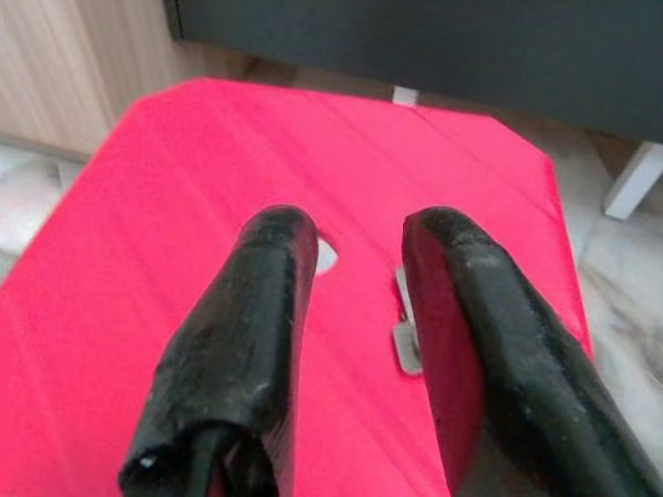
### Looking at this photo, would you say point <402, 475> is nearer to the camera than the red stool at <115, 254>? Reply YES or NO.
YES.

